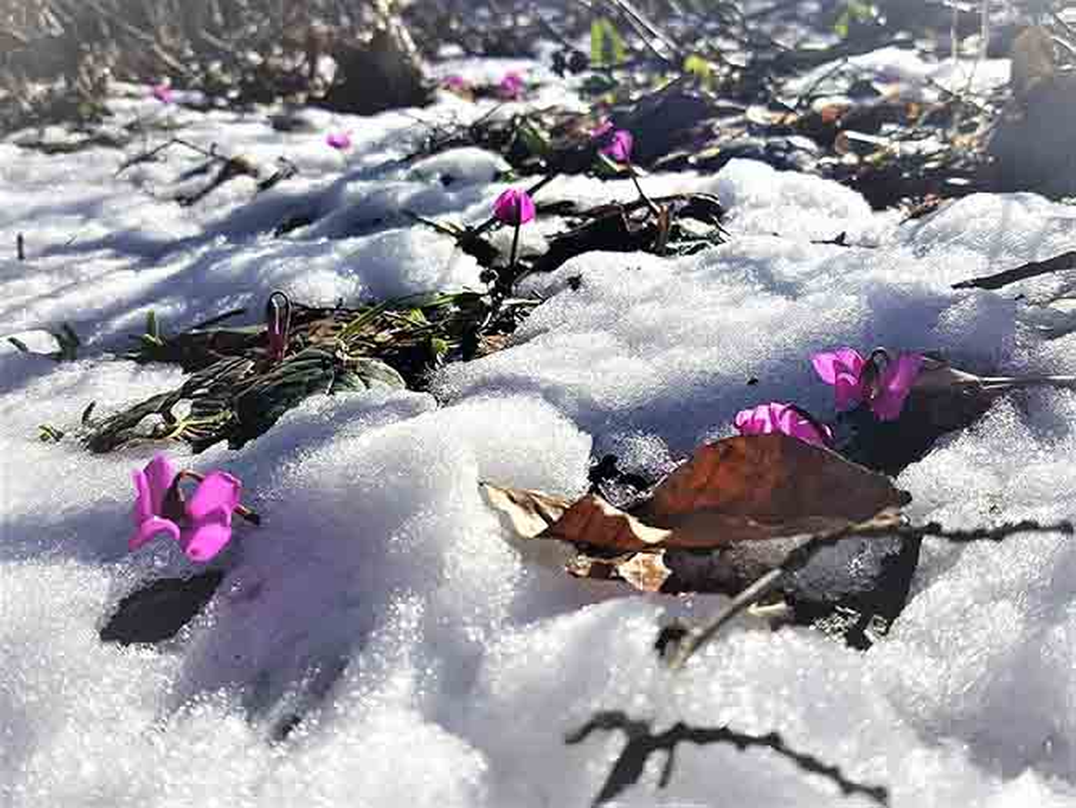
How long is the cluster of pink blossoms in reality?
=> 4.8 centimetres.
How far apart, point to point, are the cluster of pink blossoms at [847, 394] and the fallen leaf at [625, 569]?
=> 8.4 centimetres.
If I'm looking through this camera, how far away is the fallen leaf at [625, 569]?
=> 32.5 centimetres.
